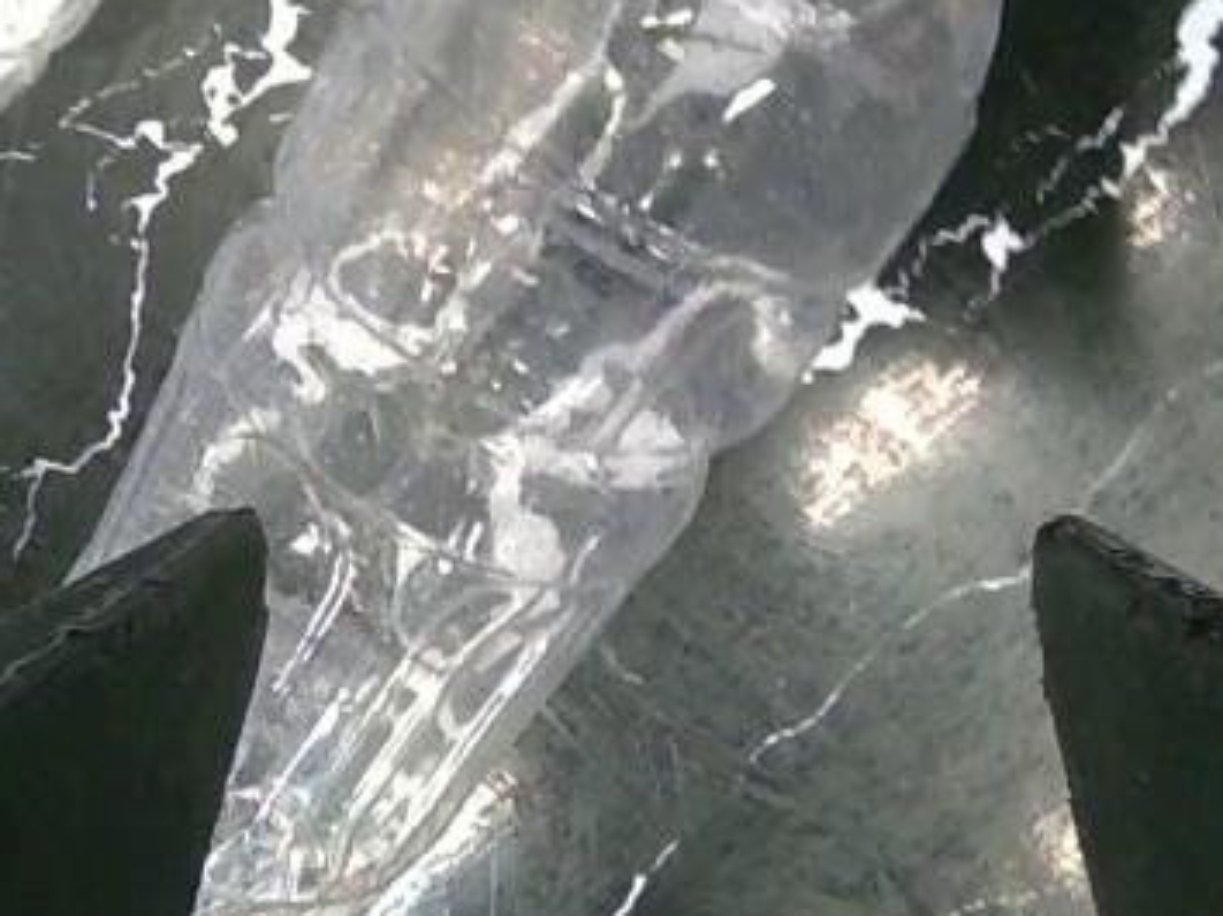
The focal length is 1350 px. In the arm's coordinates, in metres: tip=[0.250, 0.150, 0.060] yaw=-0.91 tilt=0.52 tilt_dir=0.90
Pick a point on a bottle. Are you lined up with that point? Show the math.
Bottle: pixel (644, 95)
Going straight down, the gripper lands at: (697, 378)
Offset right in the picture ≈ -0.005 m
Offset up in the picture ≈ 0.044 m
Picture right, in the arm's axes = (cos(yaw), sin(yaw)) = (cos(-0.91), sin(-0.91)) = (0.614, -0.790)
Picture up, in the arm's axes = (-sin(yaw), cos(yaw)) = (0.790, 0.614)
Move = offset right × picture right + offset up × picture up = -0.005 × (0.614, -0.790) + 0.044 × (0.790, 0.614) = (0.032, 0.031) m
Goal = tip + move = (0.250, 0.150) + (0.032, 0.031) = (0.282, 0.181) m
Distance to move = √(0.032² + 0.031²) = 0.045 m
Lined up (within 0.02 m)? 0.045 ≥ 0.02, so no
